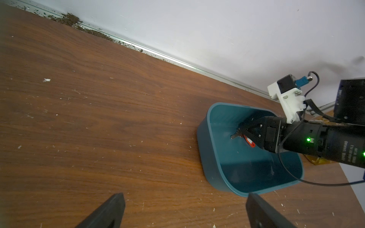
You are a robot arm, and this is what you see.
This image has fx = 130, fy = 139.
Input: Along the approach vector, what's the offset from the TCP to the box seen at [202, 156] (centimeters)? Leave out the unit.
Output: 13
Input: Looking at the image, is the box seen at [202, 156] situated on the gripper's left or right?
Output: right
